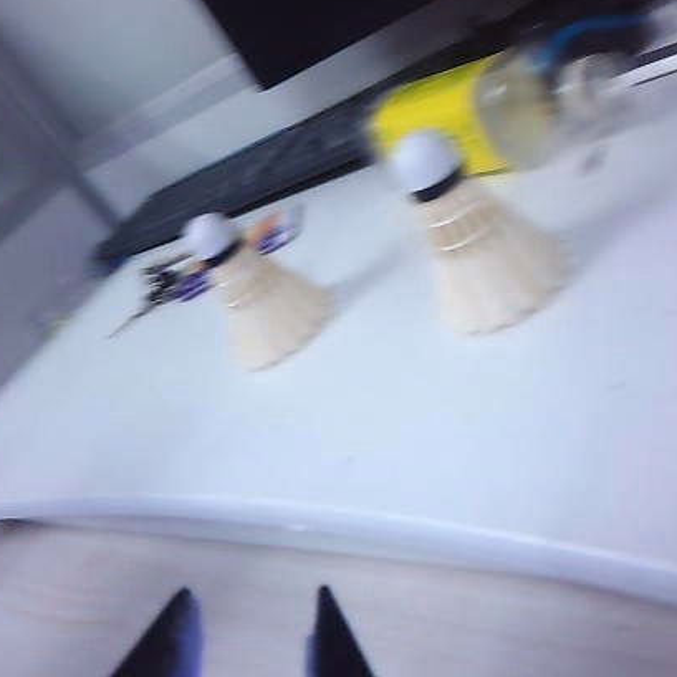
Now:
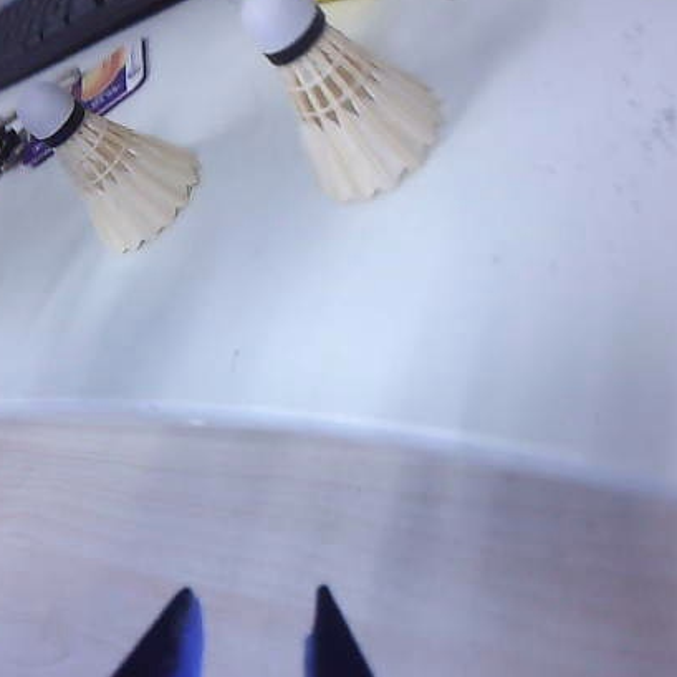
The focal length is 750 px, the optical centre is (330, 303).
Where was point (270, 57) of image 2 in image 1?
[412, 195]
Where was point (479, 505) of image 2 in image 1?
[582, 653]
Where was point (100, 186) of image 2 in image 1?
[244, 306]
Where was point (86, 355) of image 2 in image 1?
[205, 457]
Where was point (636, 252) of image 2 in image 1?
out of view
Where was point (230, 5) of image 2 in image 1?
[380, 179]
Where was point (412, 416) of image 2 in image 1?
[519, 527]
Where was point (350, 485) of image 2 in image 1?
[444, 620]
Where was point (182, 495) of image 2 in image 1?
[270, 615]
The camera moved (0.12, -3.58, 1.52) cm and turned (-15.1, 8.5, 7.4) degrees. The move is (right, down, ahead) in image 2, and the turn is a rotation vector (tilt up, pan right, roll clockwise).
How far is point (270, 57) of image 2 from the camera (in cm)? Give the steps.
Match in image 1: (412, 195)
Lens distortion: small
Without the rotation = (412, 195) rotated by (15.1, -8.5, -7.4) degrees = (273, -22)
Disparity in y = -22 - 57 = -79 px
Pixels from centre = -22 - 303 = -325 px
Depth = (focal length * move down - pixels from centre * move ahead) / disparity = (750 * (-3.58) - (-325) * 1.52) / (-79) = (-2685 - (-494)) / (-79) = -2191 / (-79) = 27.7 cm
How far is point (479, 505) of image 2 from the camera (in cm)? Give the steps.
Match in image 1: (582, 653)
Lens distortion: small
Without the rotation = (582, 653) rotated by (15.1, -8.5, -7.4) degrees = (475, 402)
Disparity in y = 402 - 505 = -103 px
Pixels from centre = 402 - 303 = 99 px
Depth = (focal length * move down - pixels from centre * move ahead) / disparity = (750 * (-3.58) - 99 * 1.52) / (-103) = (-2685 - 150.48) / (-103) = -2835.48 / (-103) = 27.5 cm
